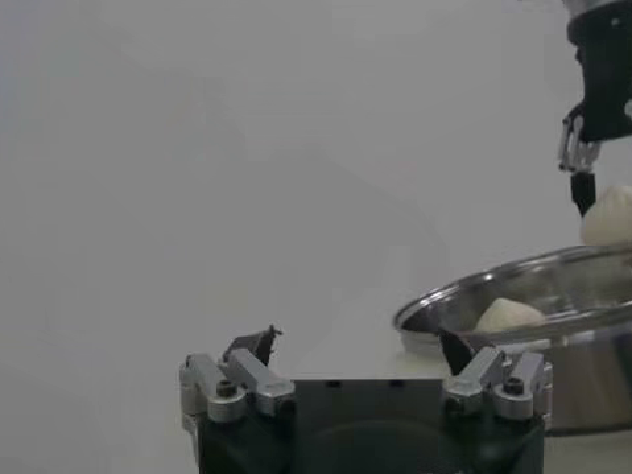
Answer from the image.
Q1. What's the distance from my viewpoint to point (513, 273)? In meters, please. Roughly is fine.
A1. 0.50 meters, roughly.

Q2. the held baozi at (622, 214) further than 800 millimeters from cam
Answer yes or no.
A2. no

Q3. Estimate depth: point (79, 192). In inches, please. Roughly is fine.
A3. It's roughly 25 inches from the lens.

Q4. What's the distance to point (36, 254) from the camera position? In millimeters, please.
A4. Roughly 632 millimeters from the viewpoint.

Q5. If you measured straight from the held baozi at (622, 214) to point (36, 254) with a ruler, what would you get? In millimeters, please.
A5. Roughly 718 millimeters in a straight line.

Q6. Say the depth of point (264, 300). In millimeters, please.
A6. I'd estimate 667 millimeters.

